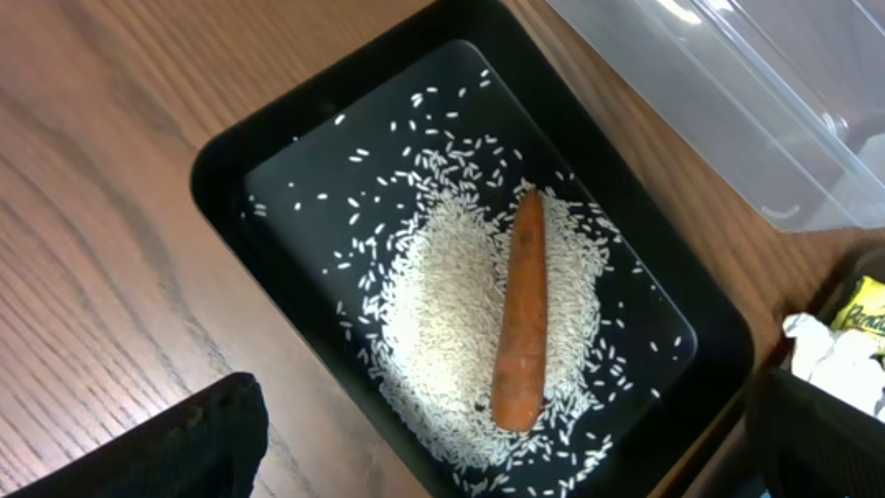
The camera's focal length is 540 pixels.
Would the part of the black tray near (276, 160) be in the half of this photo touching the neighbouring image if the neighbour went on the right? no
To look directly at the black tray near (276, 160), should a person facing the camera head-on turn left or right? right
